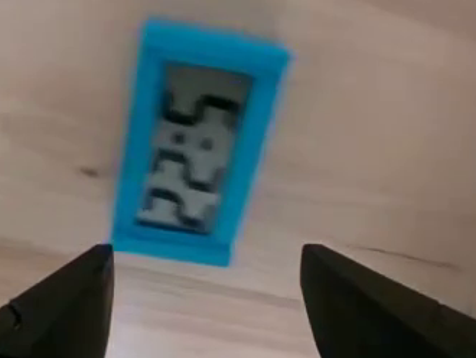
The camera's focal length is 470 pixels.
* **the small blue digital clock at pixel <198, 165> width (real):** 3.6cm
* **longest extent of the small blue digital clock at pixel <198, 165>:** 6.4cm
* **the small blue digital clock at pixel <198, 165> depth from viewpoint:** 12.5cm
